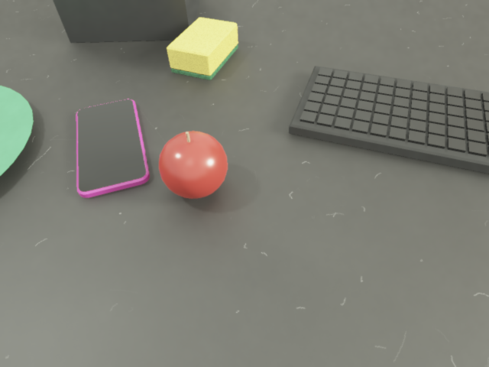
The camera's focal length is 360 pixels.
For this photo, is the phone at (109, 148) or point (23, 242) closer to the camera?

Point (23, 242) is in front.

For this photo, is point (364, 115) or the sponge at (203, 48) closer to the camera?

Point (364, 115) is in front.

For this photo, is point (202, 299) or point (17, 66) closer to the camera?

Point (202, 299) is in front.

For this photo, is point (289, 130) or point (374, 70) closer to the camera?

Point (289, 130) is in front.

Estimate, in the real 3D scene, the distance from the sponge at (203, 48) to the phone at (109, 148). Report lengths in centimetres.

Around 18.4 cm.

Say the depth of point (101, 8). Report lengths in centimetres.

I'd estimate 53.0 cm.

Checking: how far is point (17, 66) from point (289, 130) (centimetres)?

approx 42.0 cm

